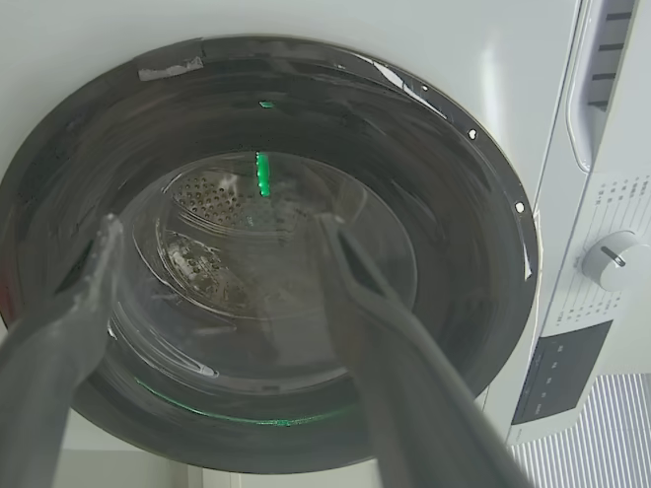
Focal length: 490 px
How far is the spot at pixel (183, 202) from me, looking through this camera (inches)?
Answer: Approximately 18.8 inches.
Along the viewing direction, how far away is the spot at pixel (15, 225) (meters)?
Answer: Approximately 0.392 meters.
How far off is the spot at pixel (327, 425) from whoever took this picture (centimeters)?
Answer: Approximately 57.7 centimeters.
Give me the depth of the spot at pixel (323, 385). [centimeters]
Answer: Approximately 57.0 centimeters.
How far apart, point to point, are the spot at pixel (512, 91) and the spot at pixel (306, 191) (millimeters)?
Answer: Approximately 196 millimeters.
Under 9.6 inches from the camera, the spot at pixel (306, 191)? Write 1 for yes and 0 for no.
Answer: 0
